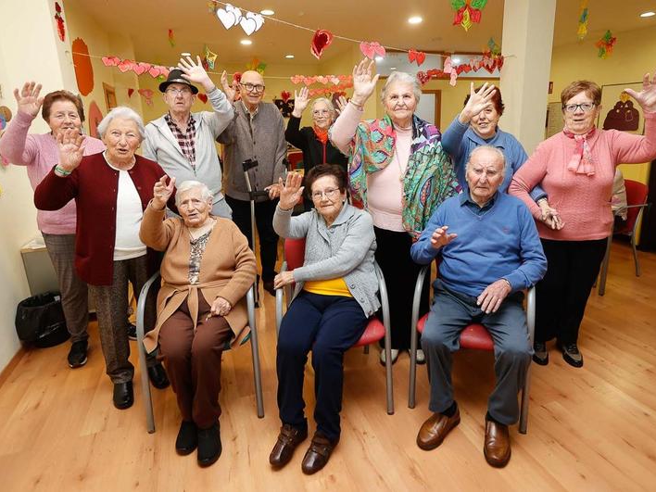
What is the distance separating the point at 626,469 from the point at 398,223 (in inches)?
53.2

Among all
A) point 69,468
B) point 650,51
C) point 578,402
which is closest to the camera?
point 69,468

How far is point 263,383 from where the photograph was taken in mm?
2323

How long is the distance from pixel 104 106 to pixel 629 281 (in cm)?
603

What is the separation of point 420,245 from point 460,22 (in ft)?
7.71

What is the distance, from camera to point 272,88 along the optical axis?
33.0ft

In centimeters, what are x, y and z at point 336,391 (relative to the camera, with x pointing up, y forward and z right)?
(-60, 177, 4)

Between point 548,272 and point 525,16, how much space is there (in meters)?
2.45

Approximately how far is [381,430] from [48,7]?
3.34 m

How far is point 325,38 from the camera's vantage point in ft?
10.8

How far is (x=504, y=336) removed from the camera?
69.2 inches

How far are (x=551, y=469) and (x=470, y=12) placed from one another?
3.16 meters

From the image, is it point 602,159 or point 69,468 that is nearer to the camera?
point 69,468

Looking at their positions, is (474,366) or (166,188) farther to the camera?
(474,366)

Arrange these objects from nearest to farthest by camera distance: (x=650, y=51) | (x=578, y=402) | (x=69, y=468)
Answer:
(x=69, y=468)
(x=578, y=402)
(x=650, y=51)

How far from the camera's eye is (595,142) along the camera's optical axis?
2.14 m

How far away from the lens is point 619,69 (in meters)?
5.96

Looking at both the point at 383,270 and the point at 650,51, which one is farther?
the point at 650,51

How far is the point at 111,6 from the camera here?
4.98 metres

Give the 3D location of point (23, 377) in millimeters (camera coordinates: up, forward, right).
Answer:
(-748, 2403, -1732)

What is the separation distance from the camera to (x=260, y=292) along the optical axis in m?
3.52

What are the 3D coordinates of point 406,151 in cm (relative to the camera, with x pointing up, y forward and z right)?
(46, 208, 38)

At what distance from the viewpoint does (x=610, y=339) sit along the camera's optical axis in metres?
2.71
